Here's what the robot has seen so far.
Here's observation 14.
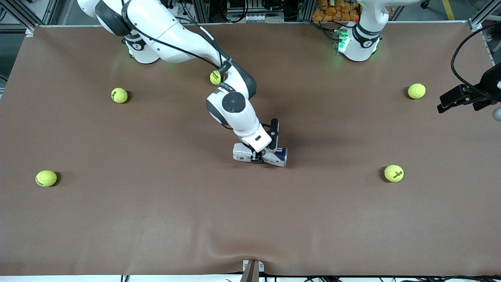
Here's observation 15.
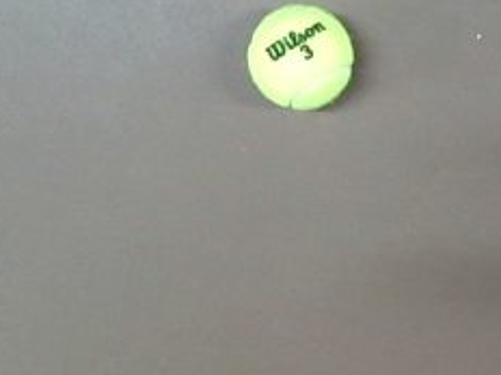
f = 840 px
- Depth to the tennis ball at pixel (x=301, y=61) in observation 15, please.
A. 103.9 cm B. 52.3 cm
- B. 52.3 cm
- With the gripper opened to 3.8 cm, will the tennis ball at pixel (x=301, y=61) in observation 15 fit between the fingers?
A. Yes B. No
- B. No
